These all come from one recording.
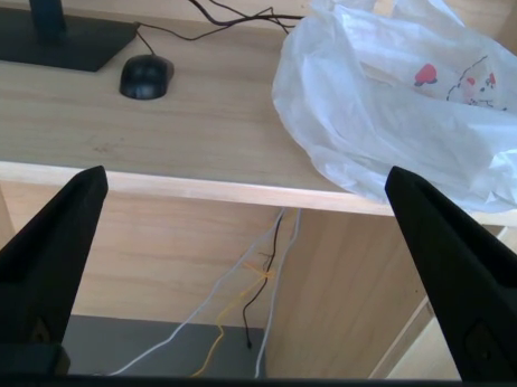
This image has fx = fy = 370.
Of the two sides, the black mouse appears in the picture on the left.
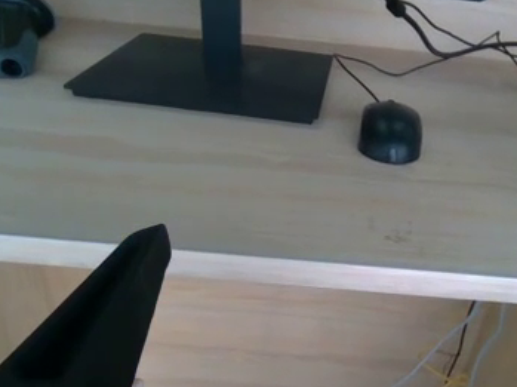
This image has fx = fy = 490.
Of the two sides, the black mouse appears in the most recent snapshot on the right.
